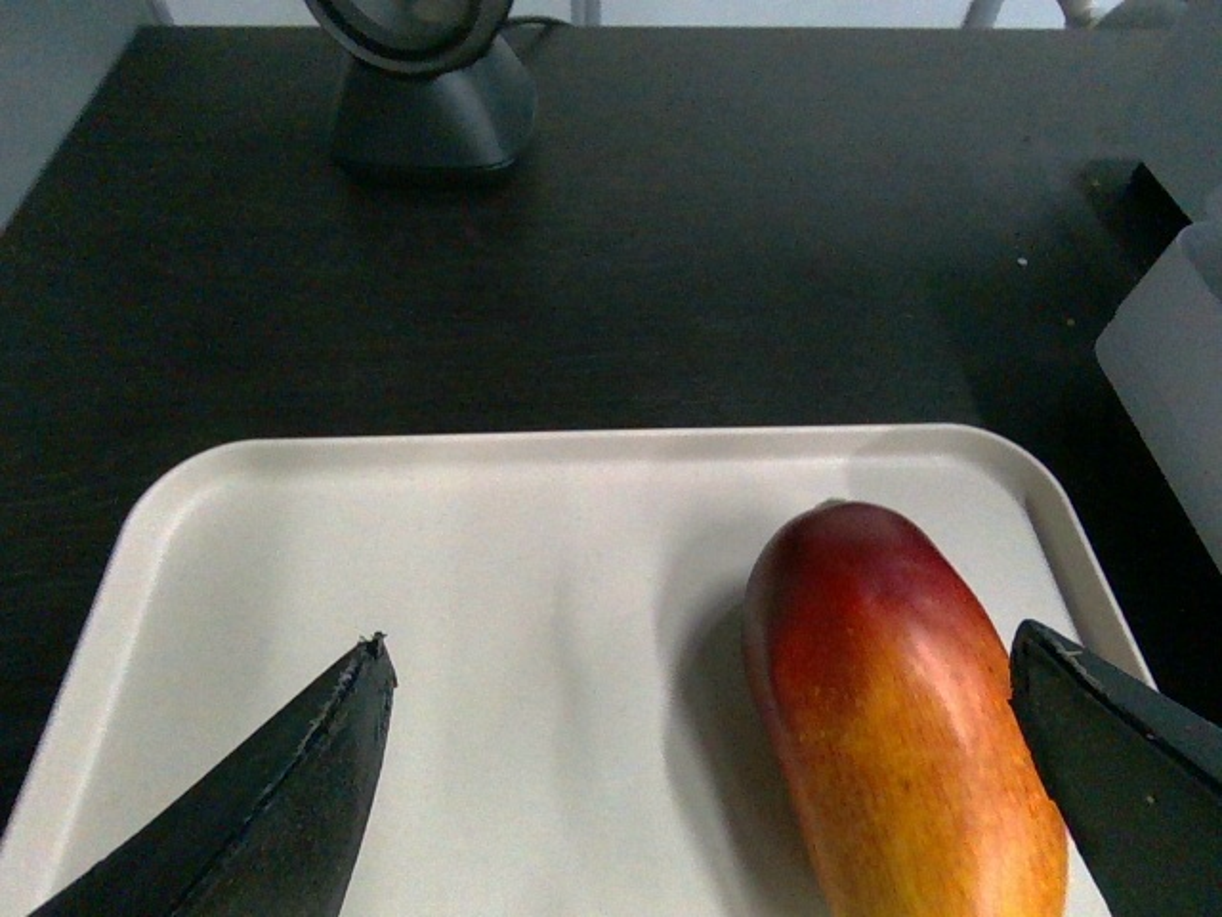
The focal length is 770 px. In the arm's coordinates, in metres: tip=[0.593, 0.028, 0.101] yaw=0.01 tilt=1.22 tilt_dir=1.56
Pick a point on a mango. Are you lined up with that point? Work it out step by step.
Mango: at (898, 709)
Where the gripper would land if lowered vertically: (654, 857)
Error right in the image ≈ 0.047 m
Error up in the image ≈ 0.015 m
Image right, in the arm's axes = (cos(yaw), sin(yaw)) = (cos(0.01), sin(0.01)) = (1.000, 0.010)
Image up, in the arm's axes = (-sin(yaw), cos(yaw)) = (-0.010, 1.000)
Move = error right · image right + error up · image up = 0.047 · (1.000, 0.010) + 0.015 · (-0.010, 1.000) = (0.047, 0.015) m
Goal = tip + move = (0.593, 0.028) + (0.047, 0.015) = (0.640, 0.043) m
Length of the move = √(0.047² + 0.015²) = 0.049 m
Lined up (within 0.02 m)? 0.049 ≥ 0.02, so no
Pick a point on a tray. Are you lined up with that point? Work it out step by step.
Tray: at (480, 554)
Where the gripper would land if lowered vertically: (654, 857)
Error right in the image ≈ -0.051 m
Error up in the image ≈ 0.087 m
Image right, in the arm's axes = (cos(yaw), sin(yaw)) = (cos(0.01), sin(0.01)) = (1.000, 0.010)
Image up, in the arm's axes = (-sin(yaw), cos(yaw)) = (-0.010, 1.000)
Move = error right · image right + error up · image up = -0.051 · (1.000, 0.010) + 0.087 · (-0.010, 1.000) = (-0.052, 0.086) m
Goal = tip + move = (0.593, 0.028) + (-0.052, 0.086) = (0.541, 0.114) m
Length of the move = √((-0.052)² + 0.086²) = 0.100 m
Lined up (within 0.02 m)? 0.100 ≥ 0.02, so no
